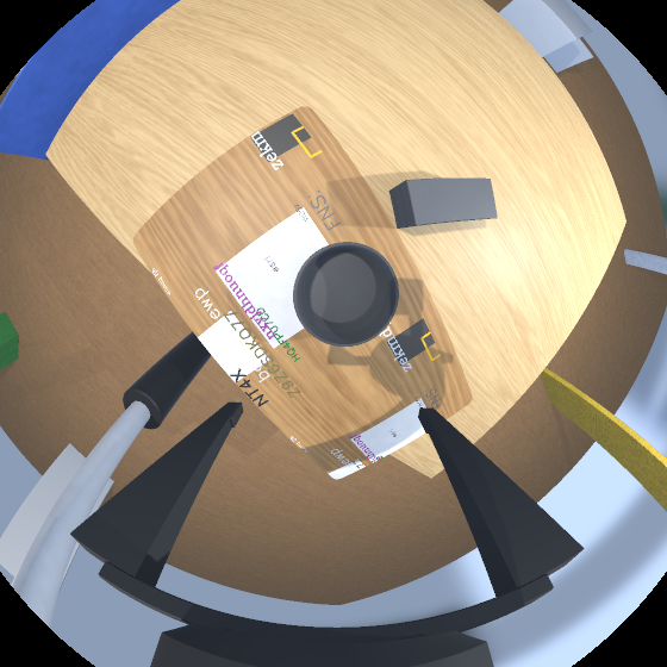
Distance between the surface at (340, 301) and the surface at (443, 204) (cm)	18.6 cm
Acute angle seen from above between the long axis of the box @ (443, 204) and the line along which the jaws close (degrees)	14°
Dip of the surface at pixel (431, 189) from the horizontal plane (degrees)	0°
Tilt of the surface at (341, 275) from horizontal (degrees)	0°
